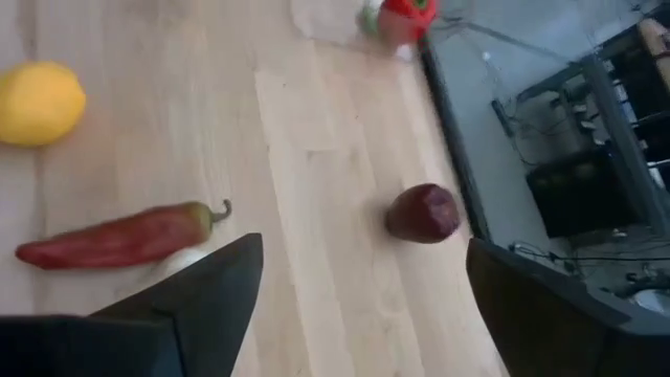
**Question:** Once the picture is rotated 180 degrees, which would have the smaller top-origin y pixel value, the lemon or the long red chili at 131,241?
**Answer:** the long red chili

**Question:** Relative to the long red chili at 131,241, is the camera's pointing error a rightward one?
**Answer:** yes

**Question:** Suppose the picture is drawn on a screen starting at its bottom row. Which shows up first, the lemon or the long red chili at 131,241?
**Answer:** the long red chili

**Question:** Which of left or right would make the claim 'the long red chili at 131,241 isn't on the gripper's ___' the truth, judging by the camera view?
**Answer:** right

